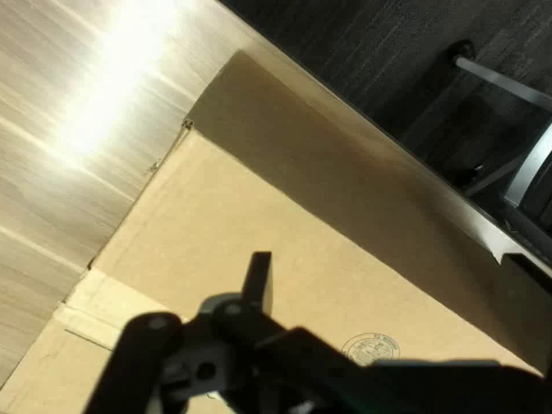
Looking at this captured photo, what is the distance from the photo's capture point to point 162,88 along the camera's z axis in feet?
1.750

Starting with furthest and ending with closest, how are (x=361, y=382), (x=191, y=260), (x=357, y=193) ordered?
(x=357, y=193), (x=191, y=260), (x=361, y=382)

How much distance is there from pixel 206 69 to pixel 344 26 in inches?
29.93

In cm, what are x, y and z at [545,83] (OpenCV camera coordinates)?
(78.2, -35.9, 117.4)

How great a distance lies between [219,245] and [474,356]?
0.236 metres

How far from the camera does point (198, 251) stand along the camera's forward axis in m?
0.308

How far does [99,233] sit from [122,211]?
5.4 cm

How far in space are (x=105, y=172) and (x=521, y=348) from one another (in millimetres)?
533

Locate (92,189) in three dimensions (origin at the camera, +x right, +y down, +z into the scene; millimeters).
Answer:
(-252, -24, 603)

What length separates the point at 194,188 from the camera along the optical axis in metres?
0.283

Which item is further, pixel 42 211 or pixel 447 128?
pixel 447 128

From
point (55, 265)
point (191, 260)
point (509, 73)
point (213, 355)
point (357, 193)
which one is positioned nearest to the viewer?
point (213, 355)

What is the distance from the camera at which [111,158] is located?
579 mm

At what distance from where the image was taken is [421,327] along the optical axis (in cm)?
33.5

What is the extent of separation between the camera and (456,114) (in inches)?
48.88

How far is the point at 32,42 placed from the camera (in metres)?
0.514

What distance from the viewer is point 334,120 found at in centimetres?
53.2

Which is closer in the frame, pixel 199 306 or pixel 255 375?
pixel 255 375

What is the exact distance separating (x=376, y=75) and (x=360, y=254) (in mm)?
1021

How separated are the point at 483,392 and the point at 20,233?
0.695m

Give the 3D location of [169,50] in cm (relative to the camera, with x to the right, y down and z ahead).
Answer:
(-12.6, -18.6, 51.2)

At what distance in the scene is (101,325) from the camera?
0.349m

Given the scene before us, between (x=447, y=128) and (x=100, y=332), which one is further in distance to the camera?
(x=447, y=128)
